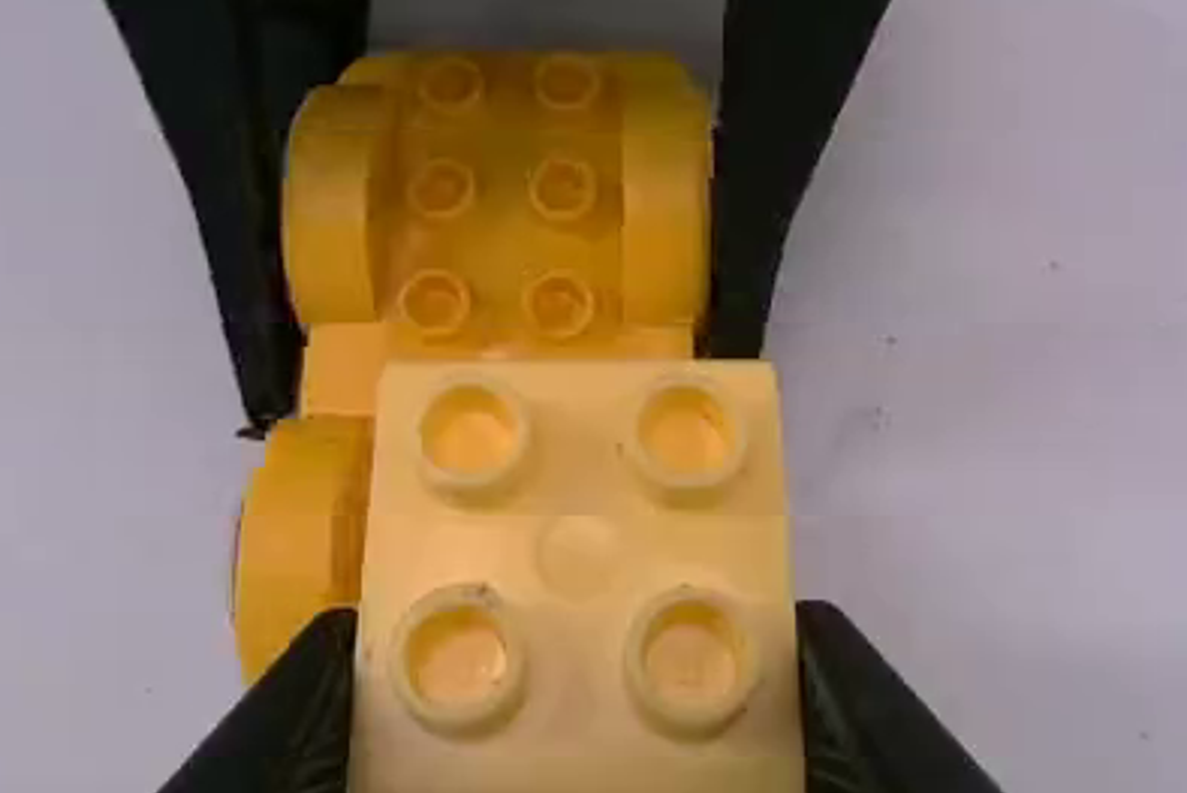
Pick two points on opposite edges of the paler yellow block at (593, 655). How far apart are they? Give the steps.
Real size ~ 3.1 cm
Edges: (360, 655), (793, 655)
Apparent size = 793 - 360 = 433 px
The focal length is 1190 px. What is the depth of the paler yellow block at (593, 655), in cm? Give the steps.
Depth = focal length * real size / apparent size = 1190 * 3.1 / 433 = 8.5 cm
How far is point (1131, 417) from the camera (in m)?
0.17
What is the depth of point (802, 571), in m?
0.16
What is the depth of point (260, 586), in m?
0.13
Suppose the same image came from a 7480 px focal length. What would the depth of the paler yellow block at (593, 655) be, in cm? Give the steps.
Depth = focal length * real size / apparent size = 7480 * 3.1 / 433 = 53.6 cm
